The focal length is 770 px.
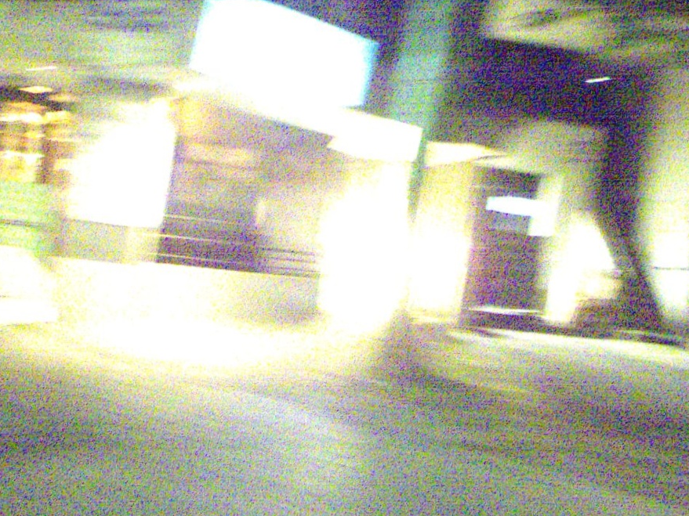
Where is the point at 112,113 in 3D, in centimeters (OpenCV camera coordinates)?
(-250, -150, 809)

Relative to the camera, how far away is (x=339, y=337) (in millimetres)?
9704

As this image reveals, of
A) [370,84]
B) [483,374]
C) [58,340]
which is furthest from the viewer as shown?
[483,374]

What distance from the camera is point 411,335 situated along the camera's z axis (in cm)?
752

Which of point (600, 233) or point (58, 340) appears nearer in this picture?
point (58, 340)

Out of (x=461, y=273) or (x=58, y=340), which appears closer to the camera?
(x=58, y=340)

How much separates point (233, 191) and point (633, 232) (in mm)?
9050

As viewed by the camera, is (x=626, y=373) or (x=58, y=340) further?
(x=626, y=373)

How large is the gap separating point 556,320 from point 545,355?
5.37 metres

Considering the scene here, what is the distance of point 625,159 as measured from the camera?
18679 mm

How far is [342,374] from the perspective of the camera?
7400 millimetres

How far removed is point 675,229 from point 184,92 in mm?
10884

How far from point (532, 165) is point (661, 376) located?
664 centimetres

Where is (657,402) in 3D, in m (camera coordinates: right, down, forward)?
(3.54, 1.58, 9.18)

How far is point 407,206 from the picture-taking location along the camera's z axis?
746cm

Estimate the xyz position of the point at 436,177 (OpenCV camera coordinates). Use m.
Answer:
(0.86, -0.75, 7.48)

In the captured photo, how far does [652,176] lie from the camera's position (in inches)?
662

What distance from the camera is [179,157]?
1468cm

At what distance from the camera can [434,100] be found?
7.41 m

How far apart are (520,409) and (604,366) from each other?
4.08 m

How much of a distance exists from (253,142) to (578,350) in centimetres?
640

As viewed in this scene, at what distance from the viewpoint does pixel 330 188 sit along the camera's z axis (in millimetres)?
12889

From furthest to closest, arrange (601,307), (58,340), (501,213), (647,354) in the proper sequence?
(501,213) → (601,307) → (647,354) → (58,340)
